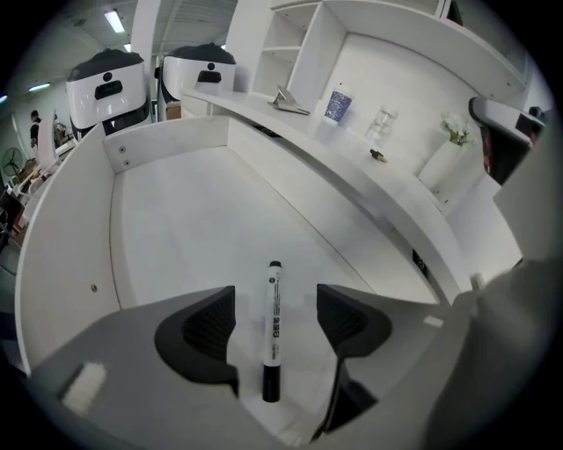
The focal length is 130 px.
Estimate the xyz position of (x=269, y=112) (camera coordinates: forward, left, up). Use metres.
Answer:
(0.156, 0.010, 0.154)

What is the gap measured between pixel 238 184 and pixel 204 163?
0.103 metres

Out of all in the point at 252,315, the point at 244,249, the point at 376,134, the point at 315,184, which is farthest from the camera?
the point at 376,134

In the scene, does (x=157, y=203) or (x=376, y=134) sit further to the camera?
(x=376, y=134)

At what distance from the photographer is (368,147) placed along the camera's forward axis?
0.259 metres

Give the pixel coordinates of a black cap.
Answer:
(272, 385)

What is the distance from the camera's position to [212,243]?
0.518ft

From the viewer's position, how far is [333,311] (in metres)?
0.069

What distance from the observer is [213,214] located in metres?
0.185

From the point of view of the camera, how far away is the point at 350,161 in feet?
0.338

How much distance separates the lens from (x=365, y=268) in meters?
0.171

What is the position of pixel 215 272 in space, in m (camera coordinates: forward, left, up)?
(0.139, 0.071, -0.058)

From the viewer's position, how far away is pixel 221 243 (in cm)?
16.1

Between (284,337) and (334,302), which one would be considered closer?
(334,302)

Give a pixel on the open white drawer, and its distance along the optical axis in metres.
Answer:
(177,221), 0.162 metres

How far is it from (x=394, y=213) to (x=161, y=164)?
389 millimetres

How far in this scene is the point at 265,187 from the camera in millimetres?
251

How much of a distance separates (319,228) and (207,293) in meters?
0.184
